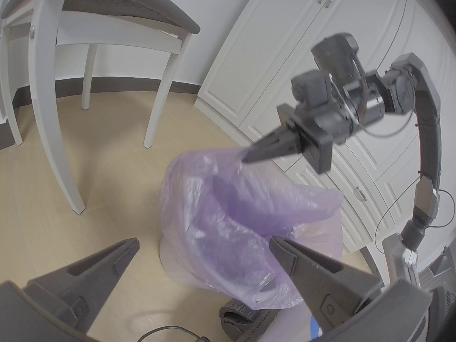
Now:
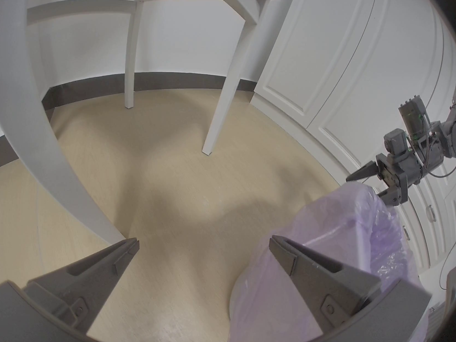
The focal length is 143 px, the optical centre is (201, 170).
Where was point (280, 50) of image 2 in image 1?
[221, 61]
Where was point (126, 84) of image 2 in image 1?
[84, 87]
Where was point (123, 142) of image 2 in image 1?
[81, 138]
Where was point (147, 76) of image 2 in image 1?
[102, 80]
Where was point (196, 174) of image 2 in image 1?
[137, 162]
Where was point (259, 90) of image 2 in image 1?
[201, 94]
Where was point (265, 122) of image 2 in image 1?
[204, 122]
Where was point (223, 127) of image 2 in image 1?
[164, 126]
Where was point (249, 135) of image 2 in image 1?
[186, 132]
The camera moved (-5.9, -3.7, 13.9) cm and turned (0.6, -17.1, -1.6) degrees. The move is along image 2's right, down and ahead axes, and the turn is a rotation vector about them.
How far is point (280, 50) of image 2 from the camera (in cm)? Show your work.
Match in image 1: (221, 61)
Lens distortion: too large to triangulate
Depth by eye ≈ 56.9 cm
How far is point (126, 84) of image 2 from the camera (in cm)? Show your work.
Match in image 1: (84, 87)
Lens distortion: too large to triangulate
Depth by eye ≈ 43.2 cm
